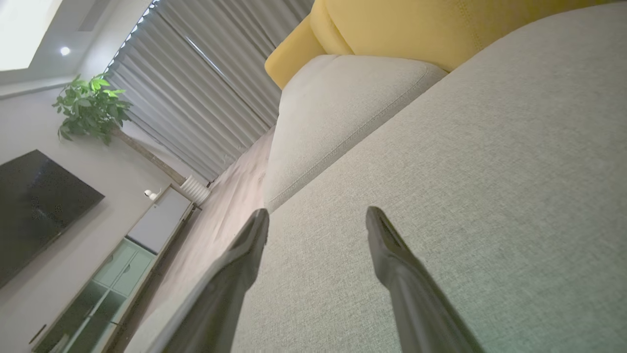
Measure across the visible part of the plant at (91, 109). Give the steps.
True span ≈ 75.5 cm
Endpoints: (64, 137), (112, 89)
Span in the image = √((112 - 64)² + (137 - 89)²) = 68 px
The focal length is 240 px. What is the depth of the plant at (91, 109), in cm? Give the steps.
Distance from the camera = focal length · true span / span in the image = 240 · 75.5 / 68 = 266.5 cm
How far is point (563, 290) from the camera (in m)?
0.12
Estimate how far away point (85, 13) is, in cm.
252.7
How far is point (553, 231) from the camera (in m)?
0.14
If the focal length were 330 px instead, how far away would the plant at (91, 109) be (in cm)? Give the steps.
Distance from the camera = focal length · true span / span in the image = 330 · 75.5 / 68 = 366.4 cm
